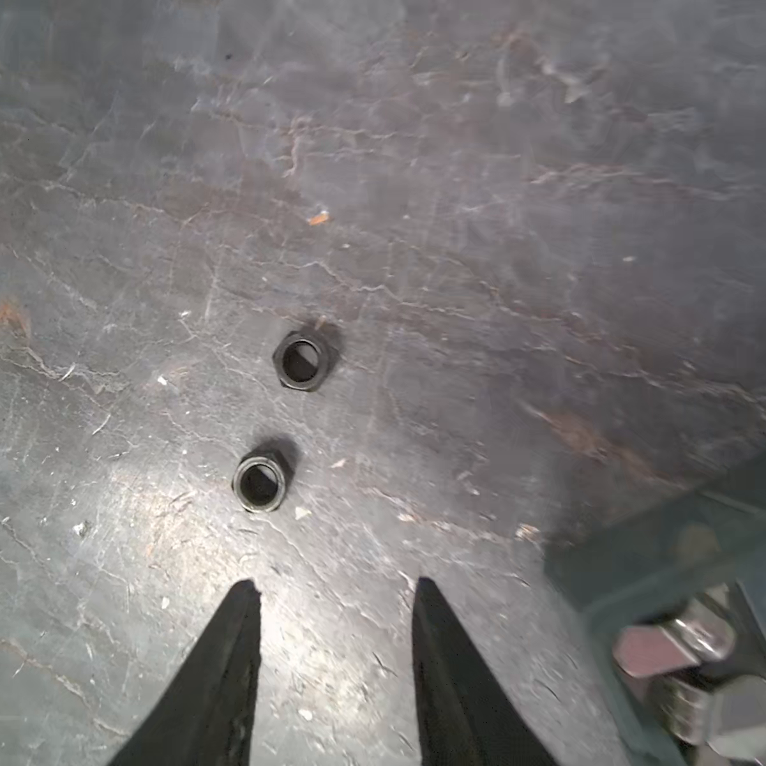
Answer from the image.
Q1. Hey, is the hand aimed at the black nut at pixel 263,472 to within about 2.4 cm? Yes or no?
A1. no

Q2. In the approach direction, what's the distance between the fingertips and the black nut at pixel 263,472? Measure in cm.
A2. 7.4

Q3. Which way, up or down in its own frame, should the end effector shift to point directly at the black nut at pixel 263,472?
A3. down

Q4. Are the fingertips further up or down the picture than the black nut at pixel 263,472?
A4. down

